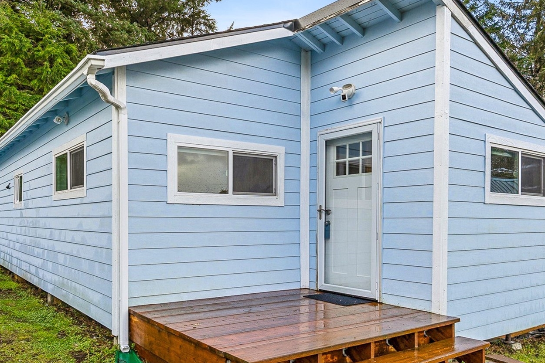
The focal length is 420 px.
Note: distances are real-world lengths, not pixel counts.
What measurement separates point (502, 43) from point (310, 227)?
1590 centimetres

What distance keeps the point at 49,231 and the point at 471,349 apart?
5614mm

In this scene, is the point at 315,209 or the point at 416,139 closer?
the point at 416,139

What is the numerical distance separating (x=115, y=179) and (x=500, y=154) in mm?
3878

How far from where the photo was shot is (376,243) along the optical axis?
13.7 ft

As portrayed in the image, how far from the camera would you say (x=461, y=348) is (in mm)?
3193

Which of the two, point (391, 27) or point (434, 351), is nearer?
point (434, 351)

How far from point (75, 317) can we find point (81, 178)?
183 cm

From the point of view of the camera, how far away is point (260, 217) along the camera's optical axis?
4709 mm

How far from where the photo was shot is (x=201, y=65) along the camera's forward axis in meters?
4.41

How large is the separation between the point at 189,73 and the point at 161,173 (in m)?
1.08

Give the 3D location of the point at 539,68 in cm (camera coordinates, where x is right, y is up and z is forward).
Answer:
(1019, 427, 1645)

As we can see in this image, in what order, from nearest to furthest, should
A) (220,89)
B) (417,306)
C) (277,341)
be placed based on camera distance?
1. (277,341)
2. (417,306)
3. (220,89)

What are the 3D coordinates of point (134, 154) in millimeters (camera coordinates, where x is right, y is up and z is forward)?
(-1293, 252, 3902)

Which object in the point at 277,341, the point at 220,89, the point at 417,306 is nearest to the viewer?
the point at 277,341

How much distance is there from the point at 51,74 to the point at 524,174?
1438 cm

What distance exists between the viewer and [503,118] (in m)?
4.50

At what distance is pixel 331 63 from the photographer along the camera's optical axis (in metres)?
4.92

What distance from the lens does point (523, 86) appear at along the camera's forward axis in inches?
187

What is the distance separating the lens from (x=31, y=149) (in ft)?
23.9

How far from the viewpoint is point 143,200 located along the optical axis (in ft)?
12.9

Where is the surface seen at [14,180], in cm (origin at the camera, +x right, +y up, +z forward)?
(-532, 1, 853)

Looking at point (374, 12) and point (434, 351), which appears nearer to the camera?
point (434, 351)
